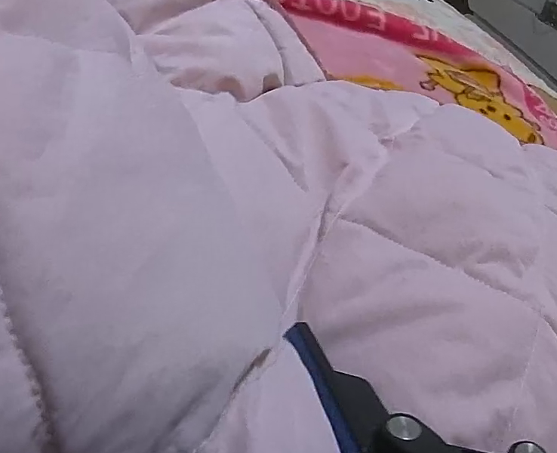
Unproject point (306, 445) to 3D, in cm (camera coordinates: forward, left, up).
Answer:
(7.6, -0.7, -3.8)

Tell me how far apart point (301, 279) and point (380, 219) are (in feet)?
0.121

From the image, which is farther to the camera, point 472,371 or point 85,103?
point 472,371

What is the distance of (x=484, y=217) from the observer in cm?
15.5

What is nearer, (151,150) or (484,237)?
(151,150)

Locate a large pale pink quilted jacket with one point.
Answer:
(238, 198)

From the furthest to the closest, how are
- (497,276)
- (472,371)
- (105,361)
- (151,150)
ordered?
1. (497,276)
2. (472,371)
3. (151,150)
4. (105,361)

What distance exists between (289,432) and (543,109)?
0.830 meters

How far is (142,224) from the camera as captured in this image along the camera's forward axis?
2.96 inches

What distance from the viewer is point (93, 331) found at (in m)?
0.062

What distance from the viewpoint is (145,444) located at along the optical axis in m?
0.063

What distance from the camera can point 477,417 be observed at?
4.17 inches

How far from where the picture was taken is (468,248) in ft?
0.473

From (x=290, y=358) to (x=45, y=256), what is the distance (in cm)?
5.4

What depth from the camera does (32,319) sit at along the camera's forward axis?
5.7cm

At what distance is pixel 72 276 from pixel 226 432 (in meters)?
0.037

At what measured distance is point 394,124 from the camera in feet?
0.669

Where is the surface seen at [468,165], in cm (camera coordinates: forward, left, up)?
(18.5, -8.2, 2.5)
